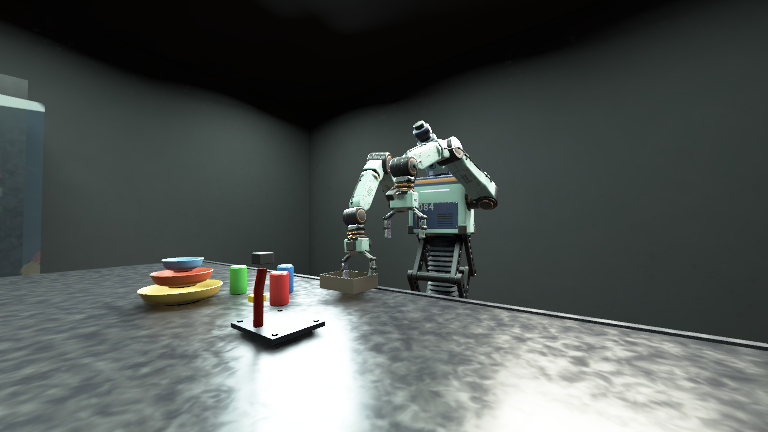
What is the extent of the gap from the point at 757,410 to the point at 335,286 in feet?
3.021

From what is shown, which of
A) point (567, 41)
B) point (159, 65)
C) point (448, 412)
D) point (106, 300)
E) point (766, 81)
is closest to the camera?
point (448, 412)

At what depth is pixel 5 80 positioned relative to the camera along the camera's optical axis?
173.8 cm

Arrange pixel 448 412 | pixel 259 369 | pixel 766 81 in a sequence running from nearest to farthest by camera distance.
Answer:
pixel 448 412, pixel 259 369, pixel 766 81

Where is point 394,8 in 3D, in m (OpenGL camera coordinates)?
(0.086, 1.699, -2.379)

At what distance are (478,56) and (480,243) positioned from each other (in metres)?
1.866

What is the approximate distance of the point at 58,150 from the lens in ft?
7.883

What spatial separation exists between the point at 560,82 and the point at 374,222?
2356 mm

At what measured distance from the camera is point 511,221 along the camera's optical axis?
268.5 centimetres

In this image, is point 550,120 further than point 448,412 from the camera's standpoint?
Yes

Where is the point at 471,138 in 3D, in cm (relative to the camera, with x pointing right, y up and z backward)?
(88.3, 78.2, -293.2)

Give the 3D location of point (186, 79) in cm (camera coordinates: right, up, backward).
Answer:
(-214.9, 148.6, -316.2)

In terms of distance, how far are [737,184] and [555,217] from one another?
3.393 feet

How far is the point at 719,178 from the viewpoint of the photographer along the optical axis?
6.269 ft

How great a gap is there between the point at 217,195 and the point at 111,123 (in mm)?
1096

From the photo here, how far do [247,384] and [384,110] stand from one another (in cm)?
352.9

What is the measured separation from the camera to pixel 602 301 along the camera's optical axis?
226.8 centimetres

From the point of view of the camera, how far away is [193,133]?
320.1 cm

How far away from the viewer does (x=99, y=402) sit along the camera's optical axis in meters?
0.421

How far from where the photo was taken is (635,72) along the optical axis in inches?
85.72

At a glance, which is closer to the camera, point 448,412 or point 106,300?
point 448,412

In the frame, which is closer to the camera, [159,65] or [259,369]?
[259,369]

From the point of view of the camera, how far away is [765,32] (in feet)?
5.930
